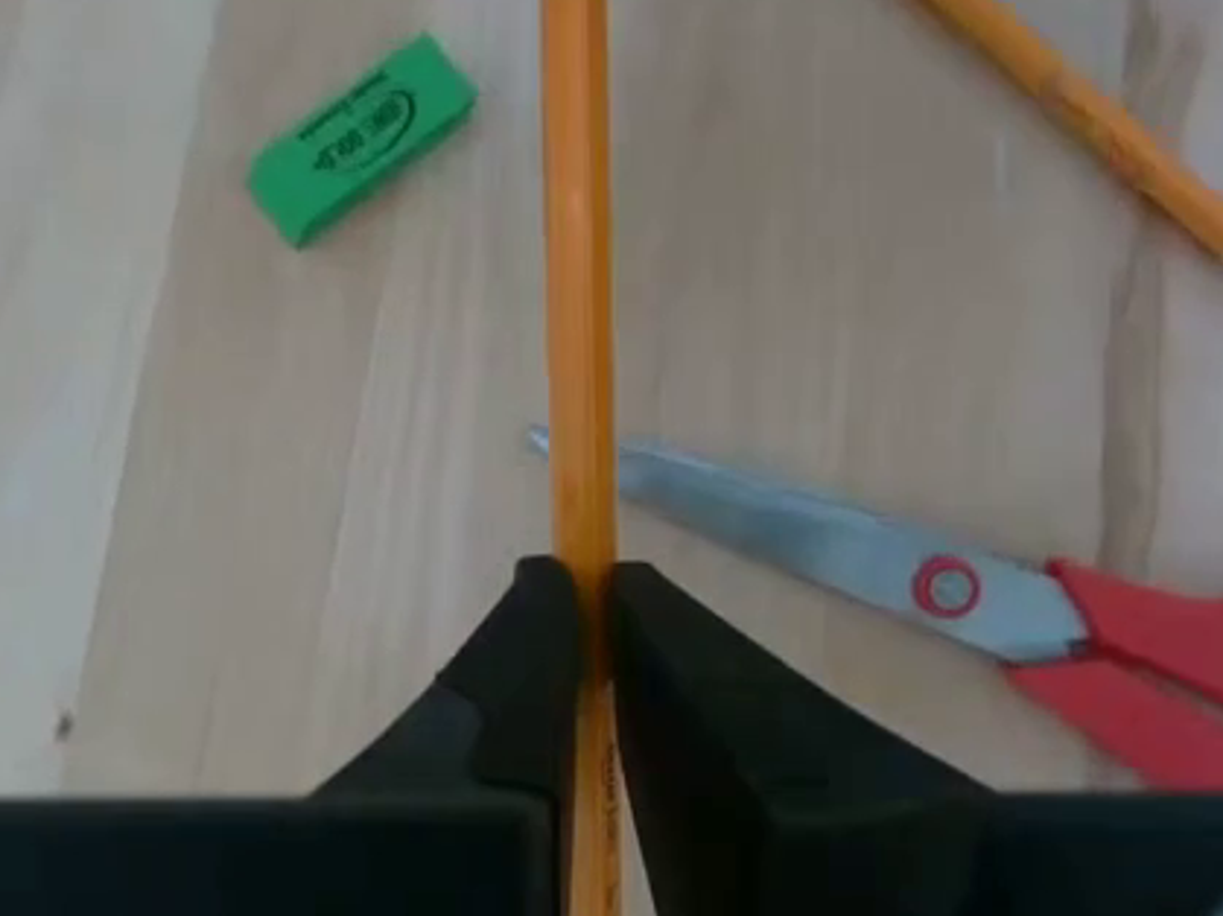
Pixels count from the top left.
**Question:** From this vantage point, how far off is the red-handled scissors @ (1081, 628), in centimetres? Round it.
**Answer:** 16

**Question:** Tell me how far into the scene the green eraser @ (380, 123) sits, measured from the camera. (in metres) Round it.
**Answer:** 0.19

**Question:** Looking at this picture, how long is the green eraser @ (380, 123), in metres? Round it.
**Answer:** 0.05

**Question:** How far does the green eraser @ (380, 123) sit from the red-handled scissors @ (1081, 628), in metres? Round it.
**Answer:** 0.16

